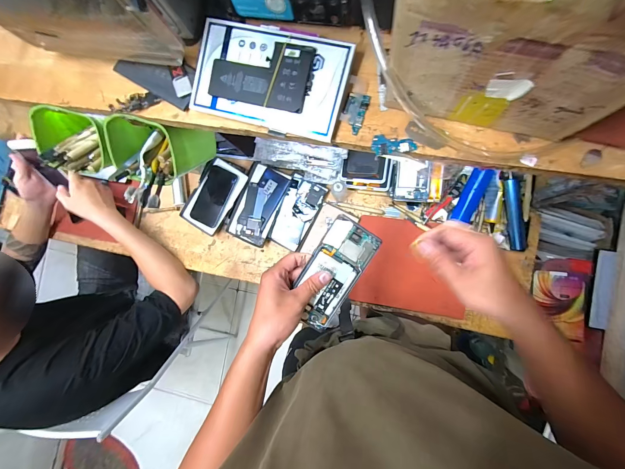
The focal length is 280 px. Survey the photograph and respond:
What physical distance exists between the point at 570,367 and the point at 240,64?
0.462m

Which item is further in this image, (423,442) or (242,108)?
(242,108)

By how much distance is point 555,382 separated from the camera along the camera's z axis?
30.0 centimetres

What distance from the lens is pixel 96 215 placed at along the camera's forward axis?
2.315 feet

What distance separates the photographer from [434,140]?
28.2 centimetres

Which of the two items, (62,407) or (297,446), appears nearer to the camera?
(297,446)

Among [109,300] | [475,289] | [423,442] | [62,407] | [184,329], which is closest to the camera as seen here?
[423,442]

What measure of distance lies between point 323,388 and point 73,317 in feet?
2.248

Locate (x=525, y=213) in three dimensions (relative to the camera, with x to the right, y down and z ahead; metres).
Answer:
(0.468, -0.047, 0.625)

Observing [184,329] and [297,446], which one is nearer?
[297,446]

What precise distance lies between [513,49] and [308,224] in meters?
0.539

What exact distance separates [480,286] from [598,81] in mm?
198

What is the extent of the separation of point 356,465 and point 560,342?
9.18 inches

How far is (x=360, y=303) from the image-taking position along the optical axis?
679 millimetres

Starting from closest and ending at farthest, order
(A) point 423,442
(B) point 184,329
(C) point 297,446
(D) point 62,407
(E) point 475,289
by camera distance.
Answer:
(A) point 423,442 → (C) point 297,446 → (E) point 475,289 → (D) point 62,407 → (B) point 184,329

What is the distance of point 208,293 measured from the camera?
4.998 ft

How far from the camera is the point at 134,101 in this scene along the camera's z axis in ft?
1.103

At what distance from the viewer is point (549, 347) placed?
284 millimetres

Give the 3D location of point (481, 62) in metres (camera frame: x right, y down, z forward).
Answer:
(0.117, -0.119, 0.197)

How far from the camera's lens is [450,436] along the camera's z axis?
0.235m

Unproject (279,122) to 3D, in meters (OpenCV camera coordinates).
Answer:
(-0.035, -0.120, 0.305)

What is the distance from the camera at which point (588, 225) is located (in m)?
0.693

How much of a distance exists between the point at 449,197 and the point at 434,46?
0.503 meters
